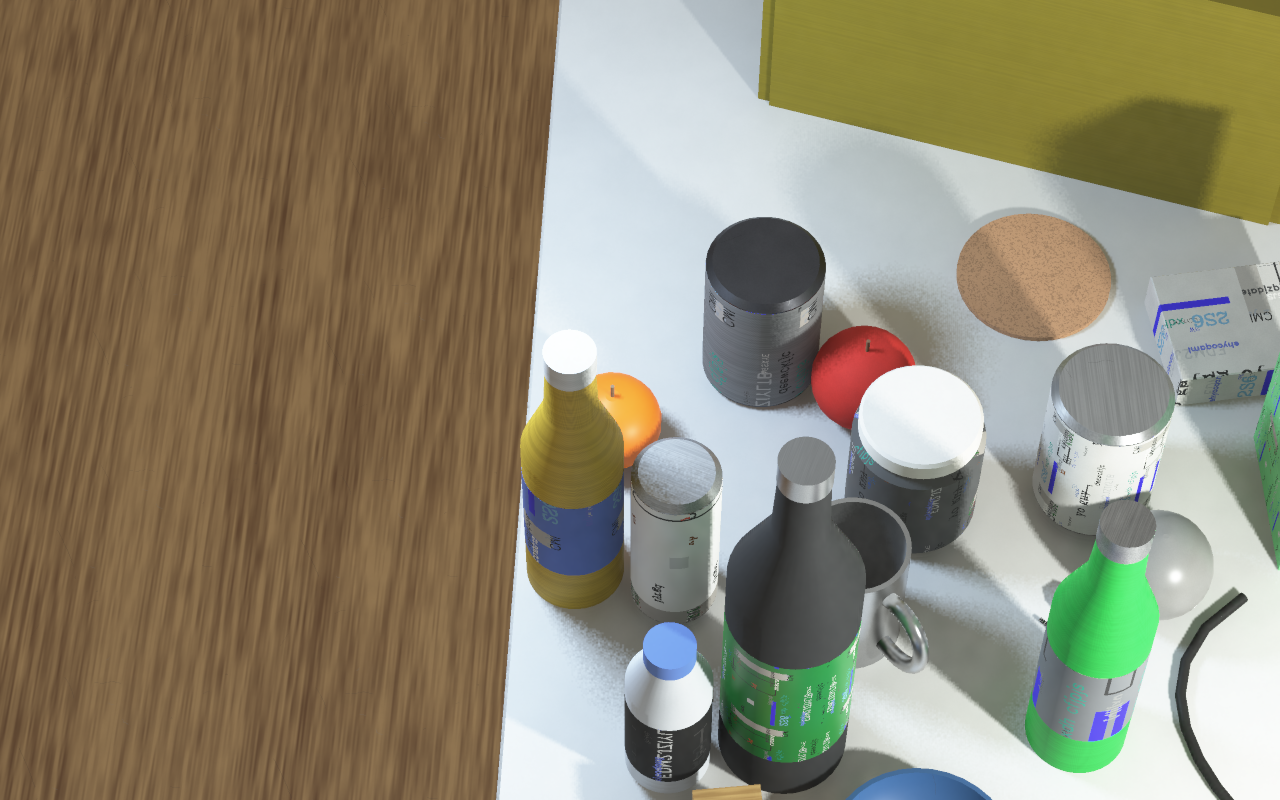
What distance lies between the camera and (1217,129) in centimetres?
196.6

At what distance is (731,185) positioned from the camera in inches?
80.49

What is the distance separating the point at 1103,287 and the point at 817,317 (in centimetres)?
21.8

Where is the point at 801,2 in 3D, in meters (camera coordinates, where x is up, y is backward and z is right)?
(0.259, -1.989, 0.105)

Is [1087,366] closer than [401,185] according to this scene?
Yes

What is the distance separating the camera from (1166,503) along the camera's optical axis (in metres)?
1.91

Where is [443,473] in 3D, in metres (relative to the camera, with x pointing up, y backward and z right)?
(-0.068, -2.828, -0.182)

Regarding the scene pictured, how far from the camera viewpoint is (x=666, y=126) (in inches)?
81.61

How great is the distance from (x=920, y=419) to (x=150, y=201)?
4.479ft

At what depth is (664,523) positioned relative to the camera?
1756 mm

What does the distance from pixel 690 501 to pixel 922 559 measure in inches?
7.97

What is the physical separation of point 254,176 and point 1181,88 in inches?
51.16

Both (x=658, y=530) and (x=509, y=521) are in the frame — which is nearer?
(x=658, y=530)

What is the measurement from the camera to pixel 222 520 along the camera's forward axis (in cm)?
279.8

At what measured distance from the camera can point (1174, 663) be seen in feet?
6.04

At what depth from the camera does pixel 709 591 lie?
183.8 centimetres

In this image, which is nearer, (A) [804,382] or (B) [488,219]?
(A) [804,382]
